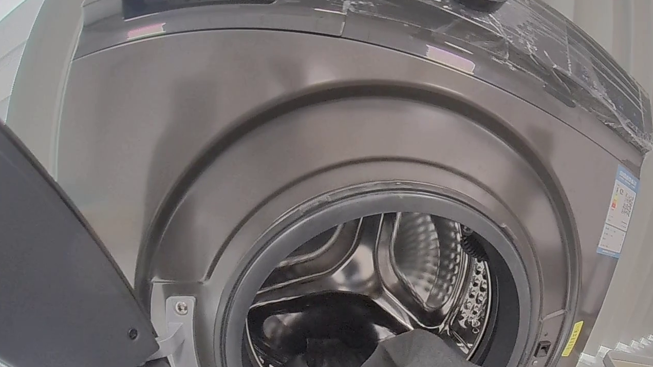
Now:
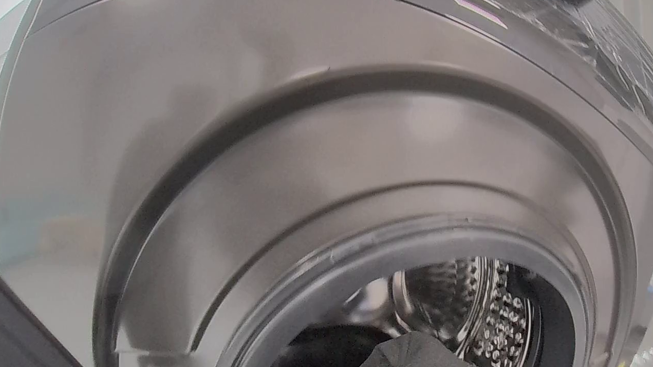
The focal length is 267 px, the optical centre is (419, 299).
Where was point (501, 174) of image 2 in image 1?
[427, 151]
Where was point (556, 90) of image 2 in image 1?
[471, 83]
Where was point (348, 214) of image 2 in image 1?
[312, 184]
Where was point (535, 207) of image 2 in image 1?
[461, 176]
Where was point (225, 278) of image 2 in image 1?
[232, 227]
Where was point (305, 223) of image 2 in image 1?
[284, 190]
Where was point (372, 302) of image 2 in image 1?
[362, 273]
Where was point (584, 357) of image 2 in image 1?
[531, 311]
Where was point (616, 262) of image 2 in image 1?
[555, 224]
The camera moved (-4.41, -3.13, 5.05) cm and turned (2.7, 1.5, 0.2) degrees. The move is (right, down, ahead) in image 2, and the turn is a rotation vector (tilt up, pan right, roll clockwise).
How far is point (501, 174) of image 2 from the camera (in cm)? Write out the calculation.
Match in image 1: (427, 151)
Lens distortion: too large to triangulate
Estimated depth: about 13.4 cm
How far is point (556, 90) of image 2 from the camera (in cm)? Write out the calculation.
Match in image 1: (471, 83)
Lens distortion: too large to triangulate
Estimated depth: about 11.4 cm
